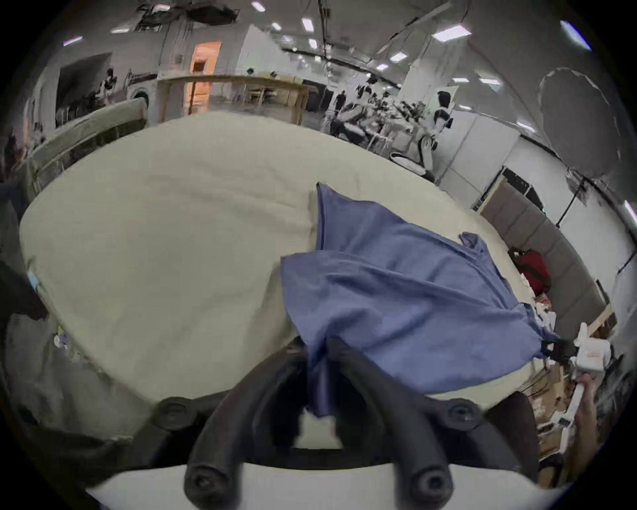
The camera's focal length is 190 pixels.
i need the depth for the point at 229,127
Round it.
Around 58cm
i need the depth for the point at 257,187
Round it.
Around 30cm
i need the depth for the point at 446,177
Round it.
Around 273cm
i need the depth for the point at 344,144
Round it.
Around 85cm
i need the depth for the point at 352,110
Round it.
Around 291cm
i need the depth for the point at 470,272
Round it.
Around 30cm
